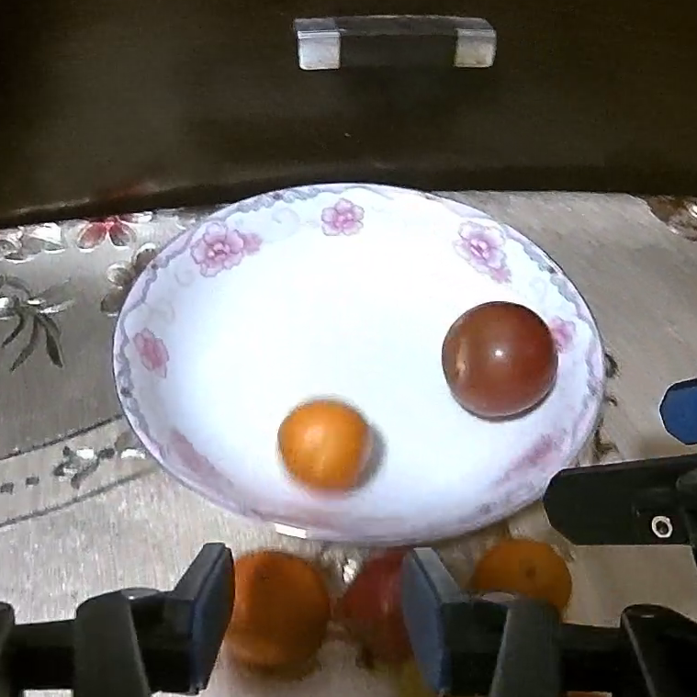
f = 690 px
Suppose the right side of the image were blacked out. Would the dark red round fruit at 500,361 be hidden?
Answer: Yes
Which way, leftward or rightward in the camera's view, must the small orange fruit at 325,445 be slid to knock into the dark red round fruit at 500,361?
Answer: Rightward
